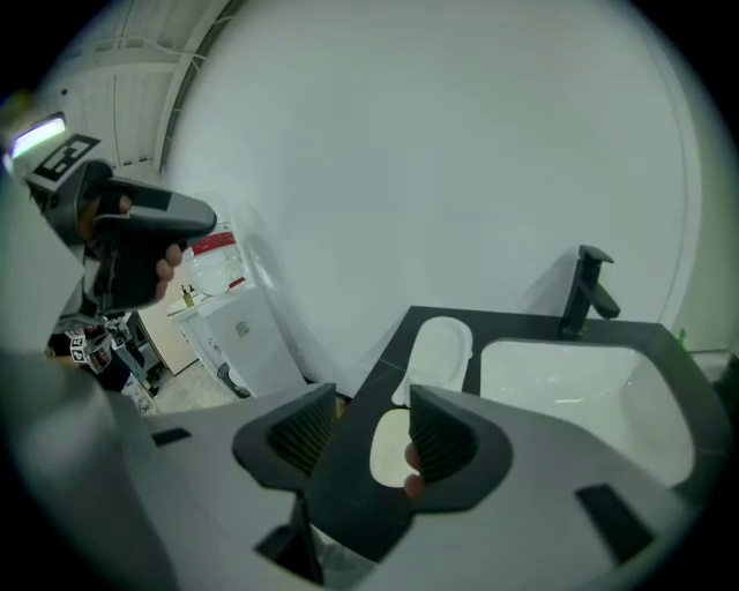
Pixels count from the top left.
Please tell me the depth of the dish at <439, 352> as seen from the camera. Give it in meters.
~0.241 m
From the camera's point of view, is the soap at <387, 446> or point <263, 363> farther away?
Point <263, 363>
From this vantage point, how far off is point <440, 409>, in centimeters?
~7.3 cm
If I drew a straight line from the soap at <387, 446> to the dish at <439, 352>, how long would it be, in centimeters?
~14.4 cm
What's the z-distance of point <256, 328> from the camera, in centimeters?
~68.2 cm
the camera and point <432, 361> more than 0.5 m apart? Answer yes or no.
No
